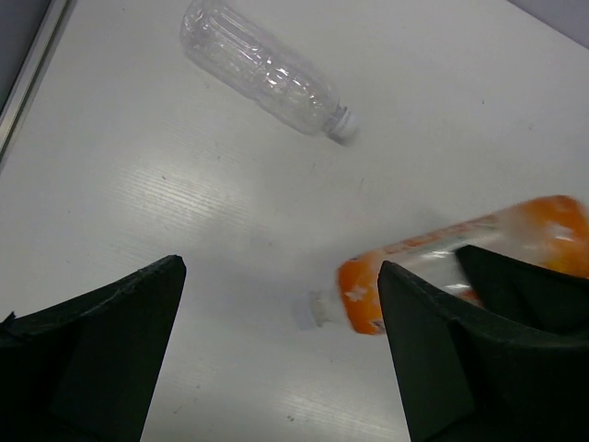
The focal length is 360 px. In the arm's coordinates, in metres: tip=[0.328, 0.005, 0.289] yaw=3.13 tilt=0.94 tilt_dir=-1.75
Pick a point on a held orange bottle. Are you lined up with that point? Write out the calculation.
Held orange bottle: at (459, 267)
Going straight down, the gripper lands at: (236, 246)
Offset right in the image ≈ 0.138 m
Offset up in the image ≈ -0.008 m
Image right, in the arm's axes = (cos(yaw), sin(yaw)) = (cos(3.13), sin(3.13)) = (-1.000, 0.012)
Image up, in the arm's axes = (-sin(yaw), cos(yaw)) = (-0.012, -1.000)
Move = offset right × image right + offset up × image up = 0.138 × (-1.000, 0.012) + (-0.008) × (-0.012, -1.000) = (-0.138, 0.010) m
Goal = tip + move = (0.328, 0.005) + (-0.138, 0.010) = (0.190, 0.015) m
Distance to move = √((-0.138)² + 0.010²) = 0.138 m
Lined up (within 0.02 m)? 0.138 ≥ 0.02, so no
